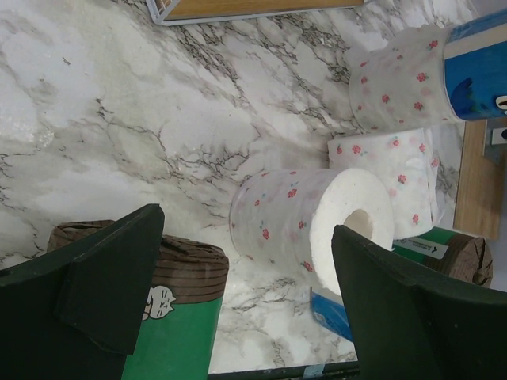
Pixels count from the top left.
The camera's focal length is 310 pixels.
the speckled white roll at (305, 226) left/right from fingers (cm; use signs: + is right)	4.3
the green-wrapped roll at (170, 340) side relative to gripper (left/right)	left
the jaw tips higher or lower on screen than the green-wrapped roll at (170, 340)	higher
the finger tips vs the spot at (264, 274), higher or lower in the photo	higher
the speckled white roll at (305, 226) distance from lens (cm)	23.0
